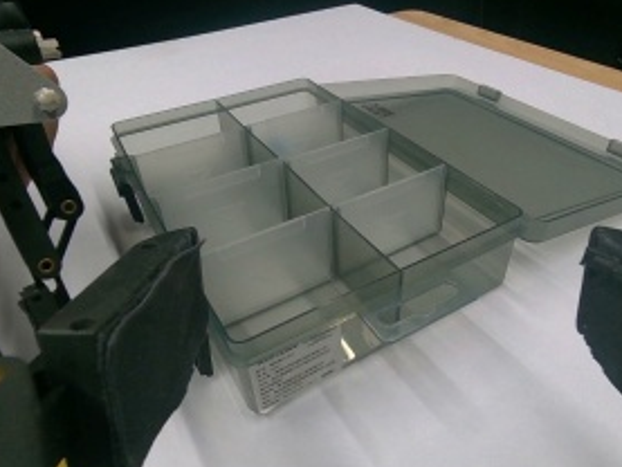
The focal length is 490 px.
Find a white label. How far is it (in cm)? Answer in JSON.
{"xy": [297, 367], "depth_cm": 17.1}
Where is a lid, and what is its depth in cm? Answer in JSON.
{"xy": [571, 174], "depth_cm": 29.6}
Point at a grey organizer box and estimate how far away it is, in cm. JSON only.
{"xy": [367, 207], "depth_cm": 21.9}
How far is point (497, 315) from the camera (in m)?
0.212
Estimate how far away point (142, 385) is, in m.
0.068
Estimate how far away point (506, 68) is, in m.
0.448
